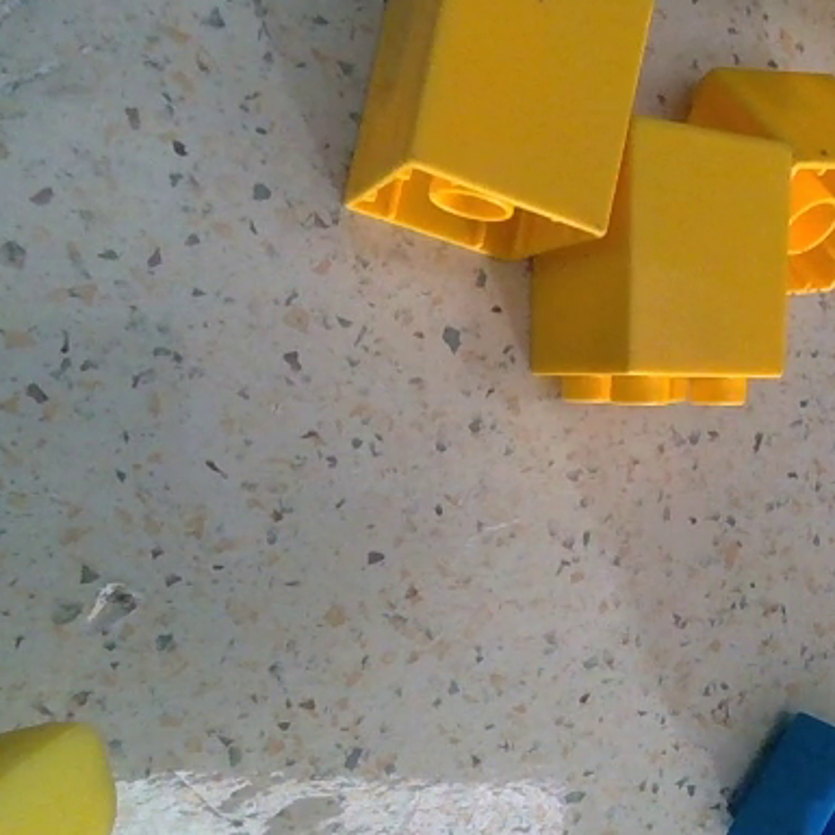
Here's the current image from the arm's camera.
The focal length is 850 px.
Q: Would tapping the blue brick at pixel (x=829, y=814) from the left move it closer to the middle of the image?
A: no
Q: Does a rightward nudge carry the blue brick at pixel (x=829, y=814) away from the centre or toward the centre of the image?
A: away from the centre
